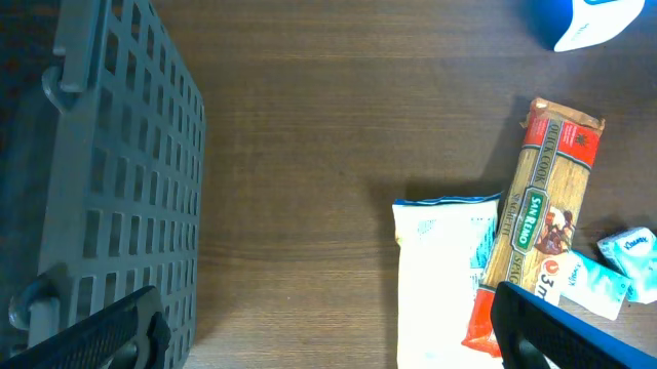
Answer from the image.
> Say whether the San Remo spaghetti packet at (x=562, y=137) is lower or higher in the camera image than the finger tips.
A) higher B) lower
A
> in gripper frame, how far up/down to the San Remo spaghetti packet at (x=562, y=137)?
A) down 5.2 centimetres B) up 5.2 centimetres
A
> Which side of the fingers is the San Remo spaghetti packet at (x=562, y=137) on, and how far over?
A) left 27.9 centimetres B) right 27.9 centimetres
B
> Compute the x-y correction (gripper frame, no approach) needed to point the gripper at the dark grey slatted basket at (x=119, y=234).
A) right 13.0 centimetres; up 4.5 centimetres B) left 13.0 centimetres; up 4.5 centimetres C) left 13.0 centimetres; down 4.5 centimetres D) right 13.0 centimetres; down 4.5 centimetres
C
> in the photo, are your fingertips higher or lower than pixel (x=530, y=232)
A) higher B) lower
B
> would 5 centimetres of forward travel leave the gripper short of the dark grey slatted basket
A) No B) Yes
B
